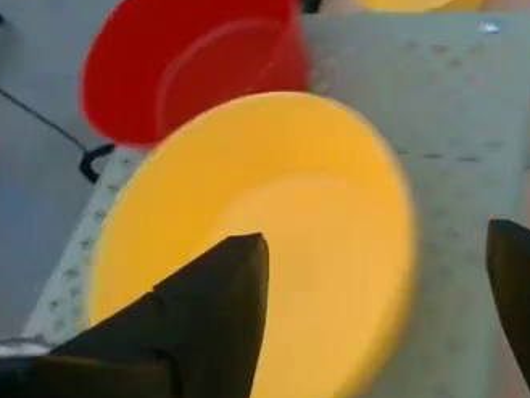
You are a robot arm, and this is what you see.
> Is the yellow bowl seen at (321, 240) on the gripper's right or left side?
left
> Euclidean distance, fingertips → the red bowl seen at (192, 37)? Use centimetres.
roughly 21.8 cm
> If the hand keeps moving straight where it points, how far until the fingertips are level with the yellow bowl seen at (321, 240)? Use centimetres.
roughly 7.4 cm
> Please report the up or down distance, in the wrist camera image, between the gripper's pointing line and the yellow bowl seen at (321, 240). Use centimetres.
down by 4.3 cm
